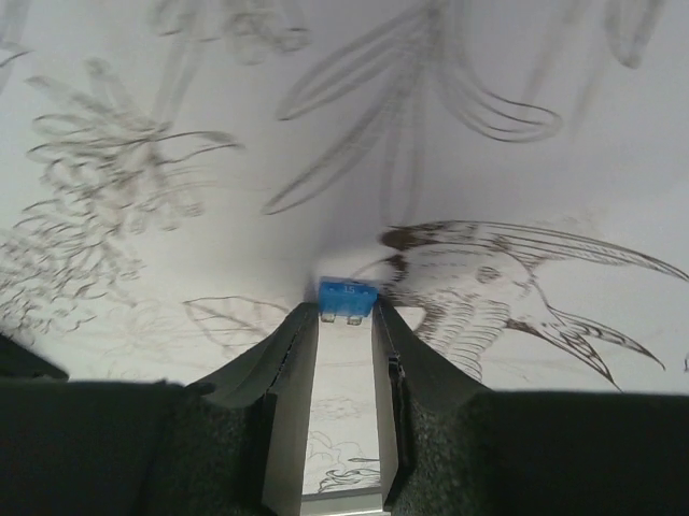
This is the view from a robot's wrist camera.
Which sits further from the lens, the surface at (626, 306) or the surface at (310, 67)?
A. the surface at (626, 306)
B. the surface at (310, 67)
A

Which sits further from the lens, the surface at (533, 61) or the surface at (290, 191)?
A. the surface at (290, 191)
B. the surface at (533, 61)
A

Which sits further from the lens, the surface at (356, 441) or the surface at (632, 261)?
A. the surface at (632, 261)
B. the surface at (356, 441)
B

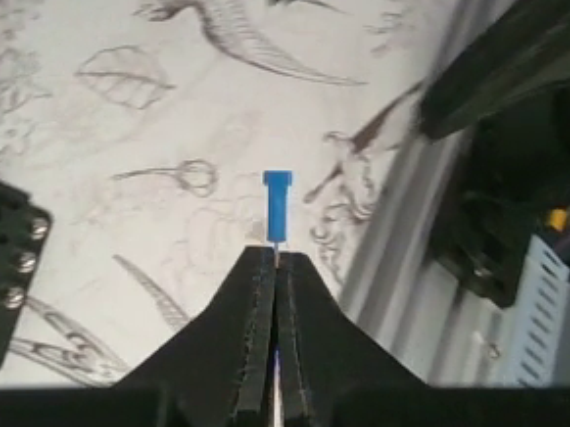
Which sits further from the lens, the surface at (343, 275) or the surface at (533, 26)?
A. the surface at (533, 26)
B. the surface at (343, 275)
B

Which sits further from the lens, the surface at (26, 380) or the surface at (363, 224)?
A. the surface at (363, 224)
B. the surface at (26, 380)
A

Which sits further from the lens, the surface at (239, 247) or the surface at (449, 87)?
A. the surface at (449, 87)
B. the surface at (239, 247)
B

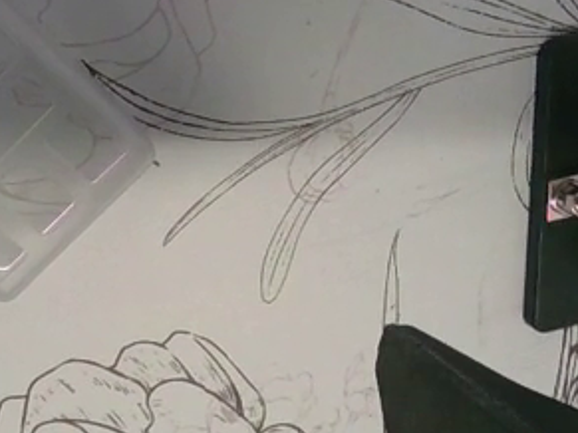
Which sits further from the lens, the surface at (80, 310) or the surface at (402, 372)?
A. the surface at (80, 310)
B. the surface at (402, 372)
A

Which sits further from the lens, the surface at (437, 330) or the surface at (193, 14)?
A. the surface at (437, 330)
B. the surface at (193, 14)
A

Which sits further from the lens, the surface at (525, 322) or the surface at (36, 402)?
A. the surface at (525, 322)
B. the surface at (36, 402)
A

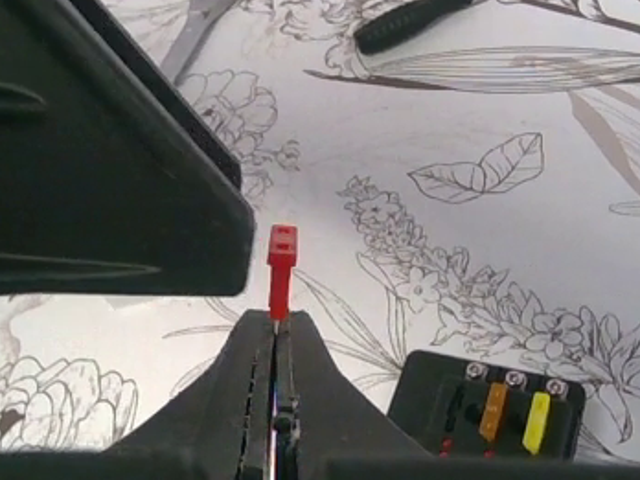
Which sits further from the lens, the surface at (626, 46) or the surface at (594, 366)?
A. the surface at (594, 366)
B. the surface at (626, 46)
B

